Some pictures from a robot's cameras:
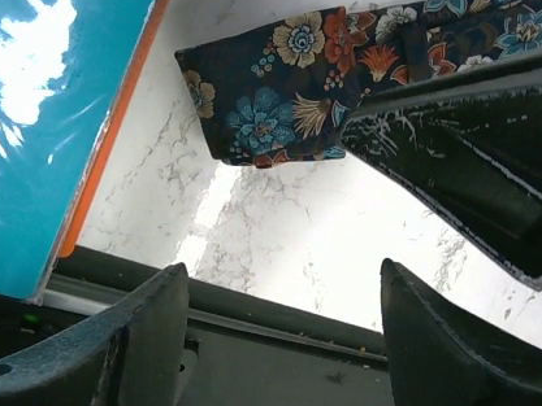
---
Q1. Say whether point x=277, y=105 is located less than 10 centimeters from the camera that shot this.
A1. no

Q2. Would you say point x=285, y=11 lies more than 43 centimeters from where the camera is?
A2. no

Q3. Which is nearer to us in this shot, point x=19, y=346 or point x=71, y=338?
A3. point x=71, y=338

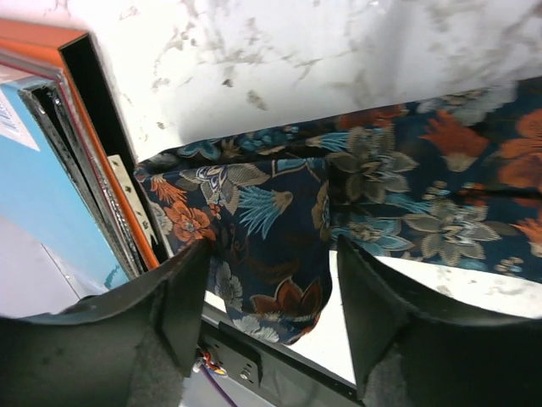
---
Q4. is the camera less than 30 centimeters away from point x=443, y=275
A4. yes

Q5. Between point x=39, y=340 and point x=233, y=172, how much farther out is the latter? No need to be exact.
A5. 7 centimeters

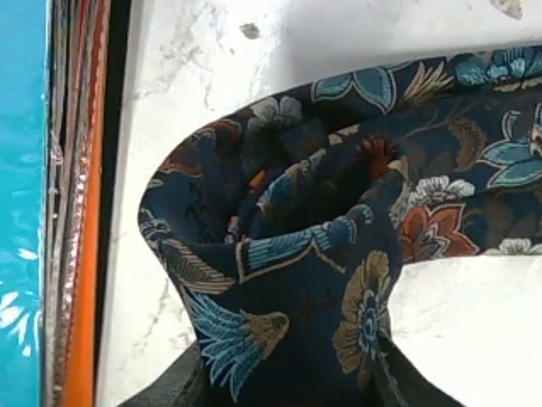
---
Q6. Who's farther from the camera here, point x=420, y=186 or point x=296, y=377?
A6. point x=420, y=186

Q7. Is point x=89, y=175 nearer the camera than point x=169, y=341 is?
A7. yes

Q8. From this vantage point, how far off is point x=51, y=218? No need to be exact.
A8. 21 centimeters

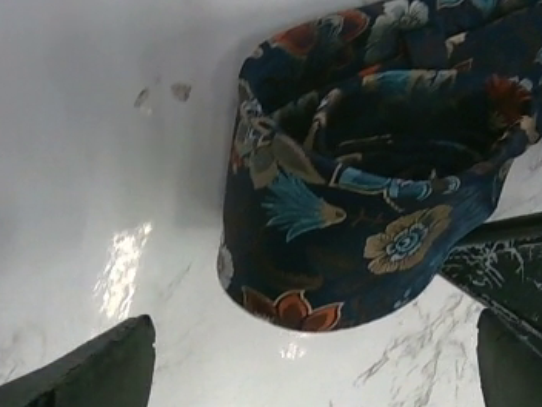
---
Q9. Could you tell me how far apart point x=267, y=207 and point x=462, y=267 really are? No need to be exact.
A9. 8 centimeters

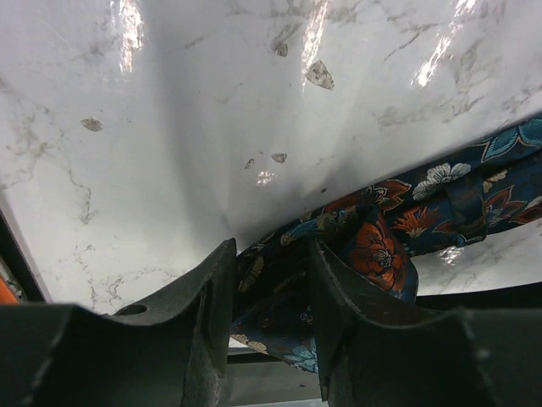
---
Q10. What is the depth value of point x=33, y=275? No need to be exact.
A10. 16 centimeters

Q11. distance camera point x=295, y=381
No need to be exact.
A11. 32 centimeters

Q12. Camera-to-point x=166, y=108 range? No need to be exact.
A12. 11 centimeters

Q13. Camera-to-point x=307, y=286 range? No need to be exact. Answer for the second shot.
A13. 13 centimeters

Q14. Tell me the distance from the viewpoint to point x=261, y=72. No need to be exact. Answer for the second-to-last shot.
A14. 18 centimeters

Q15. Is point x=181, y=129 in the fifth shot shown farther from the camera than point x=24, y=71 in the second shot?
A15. no

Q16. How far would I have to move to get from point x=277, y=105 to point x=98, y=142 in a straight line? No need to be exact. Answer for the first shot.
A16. 8 centimeters

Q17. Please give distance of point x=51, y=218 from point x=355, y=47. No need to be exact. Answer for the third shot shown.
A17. 11 centimeters

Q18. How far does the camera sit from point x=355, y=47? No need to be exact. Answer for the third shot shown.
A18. 20 centimeters

